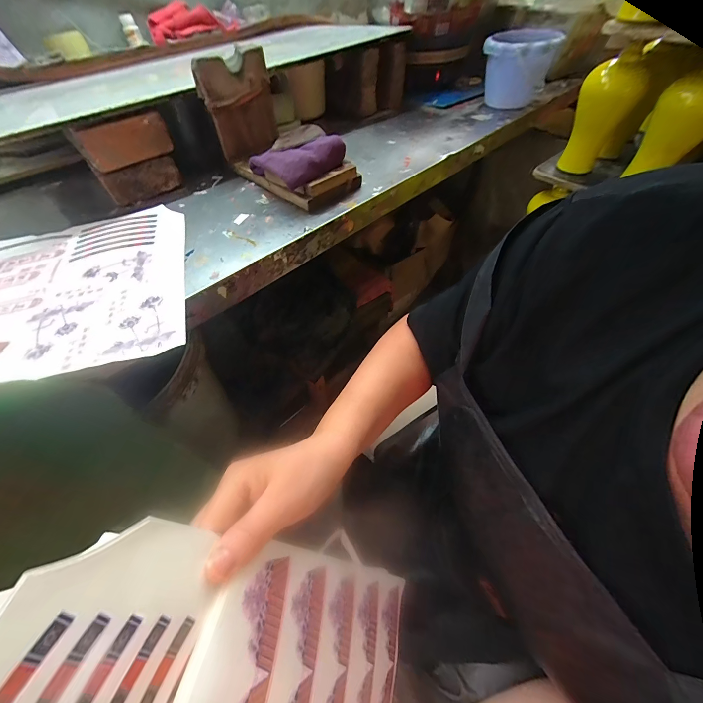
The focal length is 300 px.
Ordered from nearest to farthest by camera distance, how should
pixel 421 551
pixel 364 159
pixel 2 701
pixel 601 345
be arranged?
pixel 2 701, pixel 601 345, pixel 421 551, pixel 364 159

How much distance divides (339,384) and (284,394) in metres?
0.17

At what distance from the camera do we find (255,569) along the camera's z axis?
0.683 feet

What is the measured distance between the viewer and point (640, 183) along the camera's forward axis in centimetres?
17.2

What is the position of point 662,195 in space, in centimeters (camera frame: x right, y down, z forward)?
(16.6, -8.3, 16.1)

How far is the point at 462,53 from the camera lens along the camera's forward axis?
3.153 ft

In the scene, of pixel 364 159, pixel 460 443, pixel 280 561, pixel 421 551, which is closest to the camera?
pixel 280 561

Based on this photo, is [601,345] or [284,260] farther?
[284,260]

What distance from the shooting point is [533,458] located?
0.22 meters

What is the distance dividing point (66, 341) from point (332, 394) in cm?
71.5

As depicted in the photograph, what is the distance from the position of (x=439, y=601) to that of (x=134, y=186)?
77.5cm

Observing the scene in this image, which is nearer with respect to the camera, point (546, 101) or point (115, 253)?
point (115, 253)

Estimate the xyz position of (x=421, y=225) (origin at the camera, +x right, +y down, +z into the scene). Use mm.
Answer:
(202, -362, 870)

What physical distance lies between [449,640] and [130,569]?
1.379 feet

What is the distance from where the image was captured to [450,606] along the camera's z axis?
41.7cm

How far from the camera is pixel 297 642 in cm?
22.2

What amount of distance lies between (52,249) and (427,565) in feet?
2.35

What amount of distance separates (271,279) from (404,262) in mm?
656

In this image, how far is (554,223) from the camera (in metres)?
0.21

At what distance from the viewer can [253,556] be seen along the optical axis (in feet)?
0.67

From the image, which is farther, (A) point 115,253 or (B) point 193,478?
(B) point 193,478

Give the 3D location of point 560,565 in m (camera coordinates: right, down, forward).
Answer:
(0.150, 0.153, 0.217)

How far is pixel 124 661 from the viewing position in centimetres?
15.2
